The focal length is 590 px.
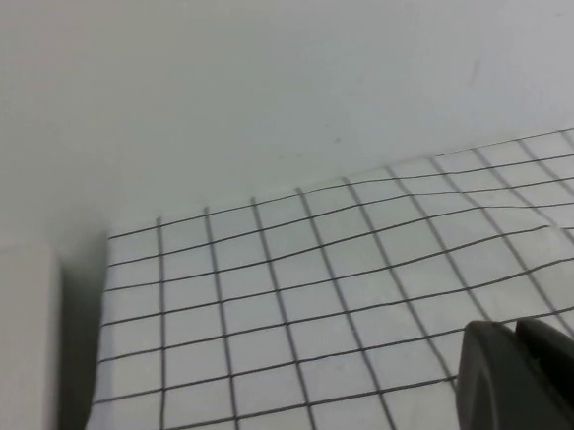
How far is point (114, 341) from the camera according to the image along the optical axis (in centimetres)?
47.5

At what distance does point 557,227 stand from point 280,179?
259mm

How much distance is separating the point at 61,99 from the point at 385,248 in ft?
1.00

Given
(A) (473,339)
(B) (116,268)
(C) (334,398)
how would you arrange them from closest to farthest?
(A) (473,339), (C) (334,398), (B) (116,268)

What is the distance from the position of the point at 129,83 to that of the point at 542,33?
1.280ft

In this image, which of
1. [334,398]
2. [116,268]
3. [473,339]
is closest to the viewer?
[473,339]

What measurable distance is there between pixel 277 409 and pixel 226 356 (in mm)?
63

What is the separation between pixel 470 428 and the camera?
4.15 inches

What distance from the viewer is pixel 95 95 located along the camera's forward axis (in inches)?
19.75

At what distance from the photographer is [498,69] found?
0.59m

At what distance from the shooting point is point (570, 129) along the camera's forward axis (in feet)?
2.14

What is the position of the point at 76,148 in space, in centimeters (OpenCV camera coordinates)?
(-18.8, -6.0, 52.8)

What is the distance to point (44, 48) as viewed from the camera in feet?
1.53

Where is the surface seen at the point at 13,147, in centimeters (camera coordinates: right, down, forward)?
(-23.6, -5.9, 51.2)

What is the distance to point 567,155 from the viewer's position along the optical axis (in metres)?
0.61

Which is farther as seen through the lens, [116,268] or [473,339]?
[116,268]

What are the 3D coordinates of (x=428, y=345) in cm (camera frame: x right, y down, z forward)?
(10.2, 9.4, 43.1)

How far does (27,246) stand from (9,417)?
20.2 cm

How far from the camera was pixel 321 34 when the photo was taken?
0.52 meters

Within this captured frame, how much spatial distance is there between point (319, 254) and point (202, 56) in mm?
200

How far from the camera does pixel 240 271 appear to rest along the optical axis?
1.728 ft

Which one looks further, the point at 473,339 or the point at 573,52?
the point at 573,52
